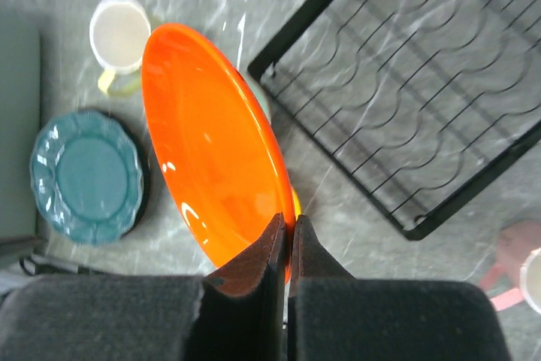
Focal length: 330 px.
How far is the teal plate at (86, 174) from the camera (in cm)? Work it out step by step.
Physical span ≈ 20.1 cm
Opposite edges: (80, 112), (93, 244)
Span in pixels = √((93 − 80)² + (244 − 112)²) = 133 px
Depth = focal length × physical span ÷ span in pixels = 330 × 20.1 ÷ 133 = 49.9 cm
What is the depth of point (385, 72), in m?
0.40
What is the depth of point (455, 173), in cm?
39.6
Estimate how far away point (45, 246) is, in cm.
57.8
